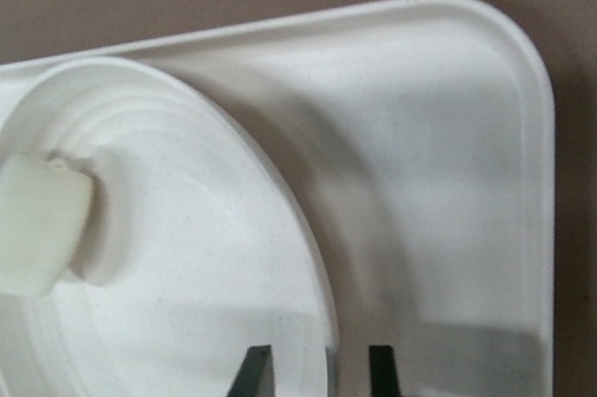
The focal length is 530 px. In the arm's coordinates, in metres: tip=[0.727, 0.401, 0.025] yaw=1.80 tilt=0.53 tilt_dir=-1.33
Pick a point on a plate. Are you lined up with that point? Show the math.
Plate: at (197, 268)
Where the gripper would land: (323, 370)
Error right in the picture ≈ -0.065 m
Error up in the picture ≈ 0.022 m
Picture right, in the arm's axes = (cos(yaw), sin(yaw)) = (cos(1.80), sin(1.80)) = (-0.227, 0.974)
Picture up, in the arm's axes = (-sin(yaw), cos(yaw)) = (-0.974, -0.227)
Move = error right × picture right + error up × picture up = -0.065 × (-0.227, 0.974) + 0.022 × (-0.974, -0.227) = (-0.007, -0.068) m
Target = tip + move = (0.727, 0.401) + (-0.007, -0.068) = (0.720, 0.333) m
Length of the move = √((-0.007)² + (-0.068)²) = 0.068 m
Lined up (within 0.02 m)? 0.068 ≥ 0.02, so no
